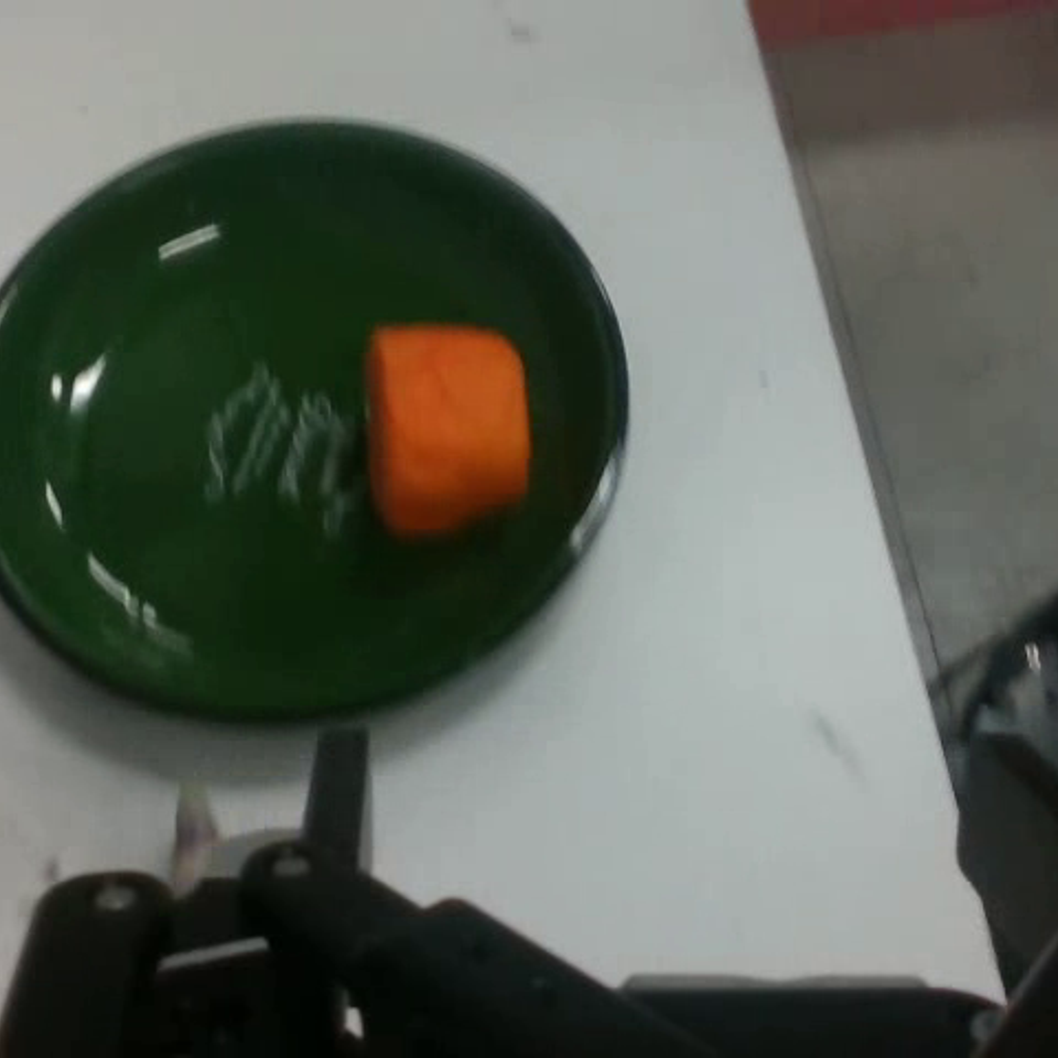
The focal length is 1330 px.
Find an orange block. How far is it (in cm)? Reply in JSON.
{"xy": [446, 428], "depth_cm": 39.6}
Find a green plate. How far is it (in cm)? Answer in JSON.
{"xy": [109, 463], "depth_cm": 44.6}
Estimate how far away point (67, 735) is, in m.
0.417
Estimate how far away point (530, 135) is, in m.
0.503
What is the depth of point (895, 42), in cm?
120.8
